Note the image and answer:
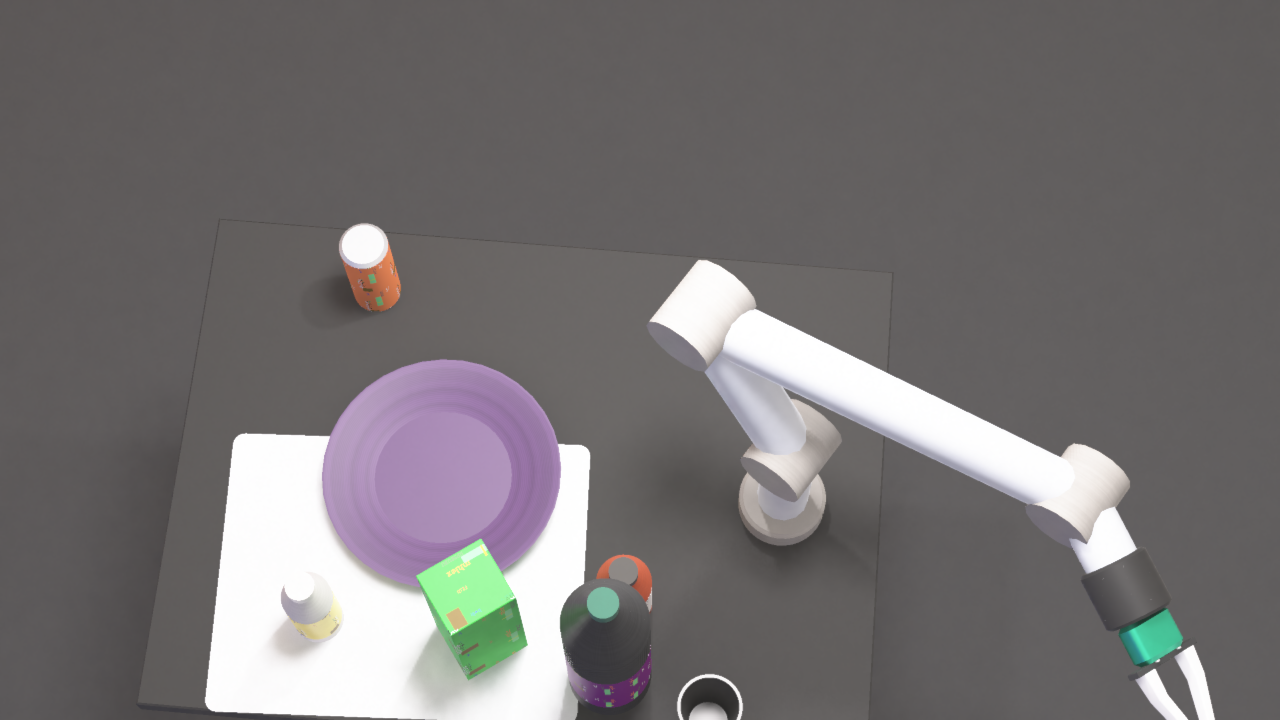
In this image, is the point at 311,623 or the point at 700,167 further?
the point at 700,167

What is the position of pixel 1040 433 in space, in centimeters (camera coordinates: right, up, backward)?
(59.9, -11.0, -325.8)

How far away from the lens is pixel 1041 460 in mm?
2099

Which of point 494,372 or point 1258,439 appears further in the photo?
point 1258,439

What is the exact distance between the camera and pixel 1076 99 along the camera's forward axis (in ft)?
11.323

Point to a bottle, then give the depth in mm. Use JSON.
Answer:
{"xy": [607, 645], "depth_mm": 2057}

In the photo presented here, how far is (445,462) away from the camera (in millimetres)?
2391

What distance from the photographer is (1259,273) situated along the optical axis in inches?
131.71

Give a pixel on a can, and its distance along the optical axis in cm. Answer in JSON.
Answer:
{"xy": [370, 267], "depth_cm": 233.6}

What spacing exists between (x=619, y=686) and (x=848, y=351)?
1.635 feet

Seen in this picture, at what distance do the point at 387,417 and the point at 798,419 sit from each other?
19.84 inches

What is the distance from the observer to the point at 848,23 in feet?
11.488

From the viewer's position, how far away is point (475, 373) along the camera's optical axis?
7.906 feet

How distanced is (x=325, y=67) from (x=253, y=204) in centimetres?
26.0

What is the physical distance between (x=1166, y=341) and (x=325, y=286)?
56.27 inches

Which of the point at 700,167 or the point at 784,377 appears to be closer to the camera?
the point at 784,377

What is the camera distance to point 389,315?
2456mm

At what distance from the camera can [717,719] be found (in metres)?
2.290

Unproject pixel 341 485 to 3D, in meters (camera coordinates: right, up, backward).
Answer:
(-0.325, -0.137, -2.370)
